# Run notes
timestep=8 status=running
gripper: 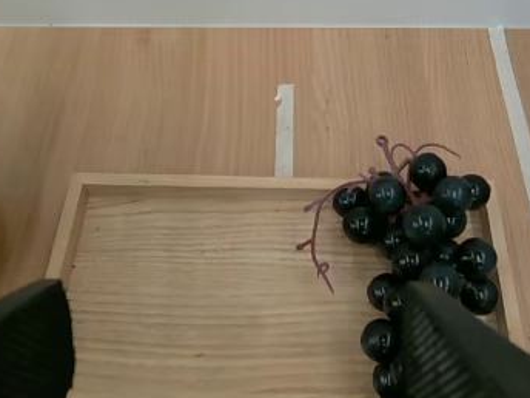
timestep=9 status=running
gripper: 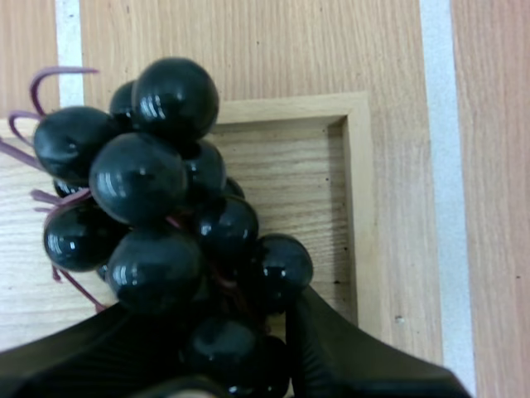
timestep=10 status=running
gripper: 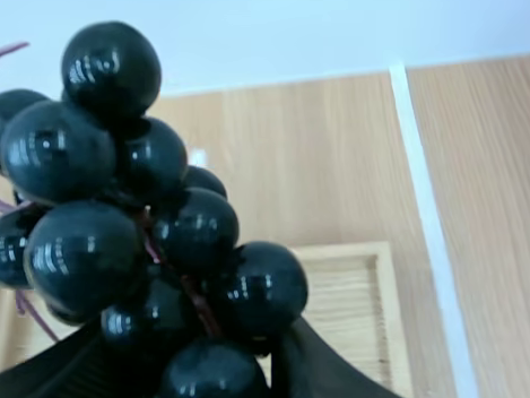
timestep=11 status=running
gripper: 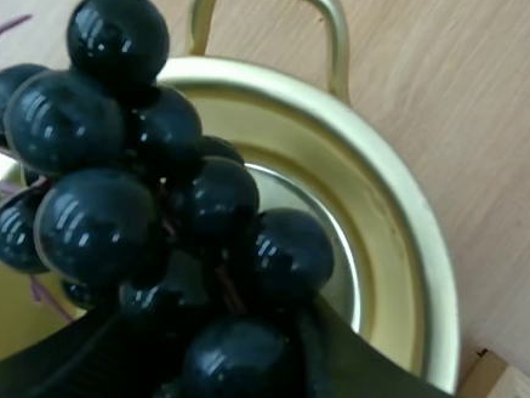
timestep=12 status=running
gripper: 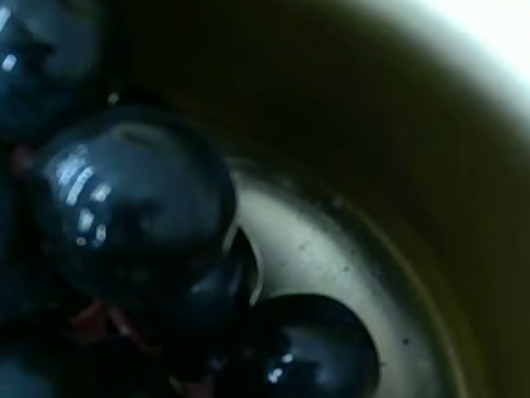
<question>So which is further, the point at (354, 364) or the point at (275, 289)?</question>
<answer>The point at (275, 289)</answer>
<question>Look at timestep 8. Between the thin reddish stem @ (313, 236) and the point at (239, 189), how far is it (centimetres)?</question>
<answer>5.3cm</answer>
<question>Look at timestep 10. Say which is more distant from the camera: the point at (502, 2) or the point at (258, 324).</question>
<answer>The point at (502, 2)</answer>
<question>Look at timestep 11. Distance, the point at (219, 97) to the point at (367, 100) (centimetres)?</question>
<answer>9.2cm</answer>
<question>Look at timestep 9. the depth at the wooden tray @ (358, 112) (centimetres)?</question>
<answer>11.0cm</answer>
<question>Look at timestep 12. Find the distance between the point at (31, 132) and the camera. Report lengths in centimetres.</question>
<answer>7.1cm</answer>
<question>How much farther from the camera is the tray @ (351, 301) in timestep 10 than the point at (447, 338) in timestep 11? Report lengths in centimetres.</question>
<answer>14.9cm</answer>
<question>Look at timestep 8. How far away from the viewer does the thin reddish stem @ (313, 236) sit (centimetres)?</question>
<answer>36.2cm</answer>
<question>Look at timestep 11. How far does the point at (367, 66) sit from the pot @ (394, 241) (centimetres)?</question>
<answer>10.9cm</answer>
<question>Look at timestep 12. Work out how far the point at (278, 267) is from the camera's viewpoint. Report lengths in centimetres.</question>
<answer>13.0cm</answer>
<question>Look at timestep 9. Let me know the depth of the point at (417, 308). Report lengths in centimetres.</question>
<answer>13.1cm</answer>
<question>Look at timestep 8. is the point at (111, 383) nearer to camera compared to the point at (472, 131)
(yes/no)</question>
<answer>Yes</answer>
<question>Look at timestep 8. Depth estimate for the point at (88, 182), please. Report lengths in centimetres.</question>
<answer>37.3cm</answer>
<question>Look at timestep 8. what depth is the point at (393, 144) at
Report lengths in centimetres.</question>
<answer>40.2cm</answer>
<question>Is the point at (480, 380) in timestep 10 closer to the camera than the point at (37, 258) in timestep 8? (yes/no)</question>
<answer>Yes</answer>
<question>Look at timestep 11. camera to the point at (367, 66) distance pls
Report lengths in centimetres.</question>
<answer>21.9cm</answer>
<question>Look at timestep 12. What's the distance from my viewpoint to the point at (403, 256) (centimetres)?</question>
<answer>12.1cm</answer>
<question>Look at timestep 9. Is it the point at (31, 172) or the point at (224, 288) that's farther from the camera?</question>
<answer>The point at (31, 172)</answer>
